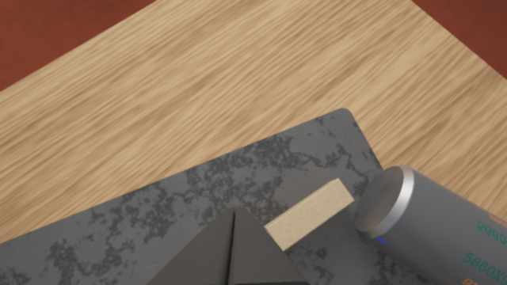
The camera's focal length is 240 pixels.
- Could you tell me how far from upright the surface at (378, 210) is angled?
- 0 deg.
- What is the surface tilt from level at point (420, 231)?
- 25 deg.
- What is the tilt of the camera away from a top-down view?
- 16 deg.
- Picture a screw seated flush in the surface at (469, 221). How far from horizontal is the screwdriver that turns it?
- 76 deg.
